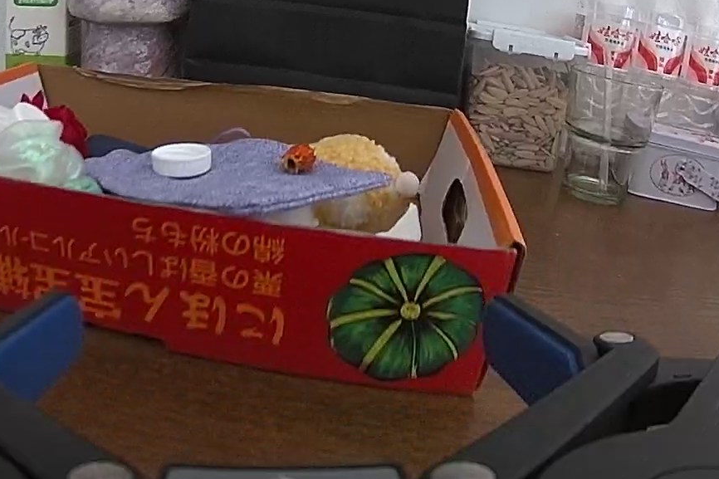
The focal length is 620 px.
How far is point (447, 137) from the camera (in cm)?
40.8
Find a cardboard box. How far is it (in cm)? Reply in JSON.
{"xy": [243, 291], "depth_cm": 23.1}
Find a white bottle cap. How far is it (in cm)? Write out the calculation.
Location: (174, 160)
Opposite edges: (151, 160), (211, 160)
Apparent size = 211 - 151 = 60 px
True size: about 3.0 cm
Depth = focal length * true size / apparent size = 620 * 3.0 / 60 = 31.0 cm
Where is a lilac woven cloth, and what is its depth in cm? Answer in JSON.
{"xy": [243, 183], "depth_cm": 24.8}
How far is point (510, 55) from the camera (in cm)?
51.8
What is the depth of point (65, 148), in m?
0.265
